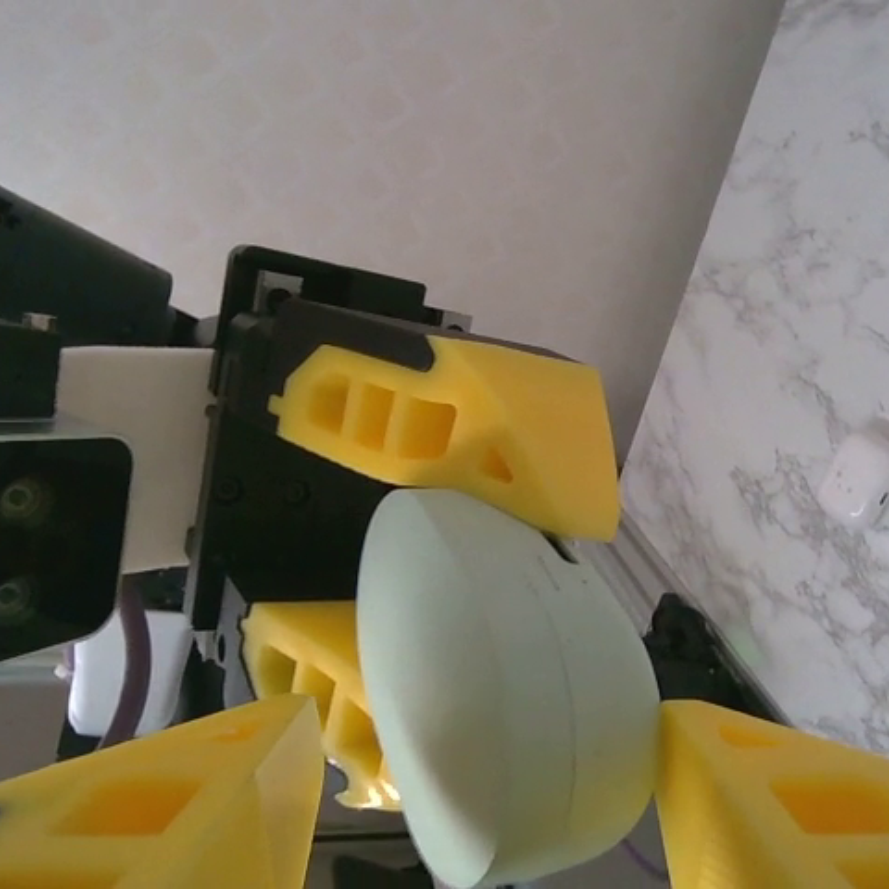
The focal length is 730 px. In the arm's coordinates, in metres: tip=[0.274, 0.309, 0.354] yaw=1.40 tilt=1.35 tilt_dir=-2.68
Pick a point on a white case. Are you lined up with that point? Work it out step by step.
White case: at (867, 475)
Where the gripper would land if it went straight down: (486, 727)
Gap right in the image ≈ -0.209 m (measured in the arm's xy plane; from this camera angle, the point appears right of the landing spot)
Gap up in the image ≈ 0.175 m
Image right, in the arm's axes = (cos(yaw), sin(yaw)) = (cos(1.40), sin(1.40)) = (0.170, 0.985)
Image up, in the arm's axes = (-sin(yaw), cos(yaw)) = (-0.985, 0.170)
Move = gap right · image right + gap up · image up = -0.209 · (0.170, 0.985) + 0.175 · (-0.985, 0.170) = (-0.208, -0.176) m
Target = tip + move = (0.274, 0.309) + (-0.208, -0.176) = (0.066, 0.133) m
Distance to move = √((-0.208)² + (-0.176)²) = 0.272 m
Lined up (within 0.02 m)? 0.272 ≥ 0.02, so no
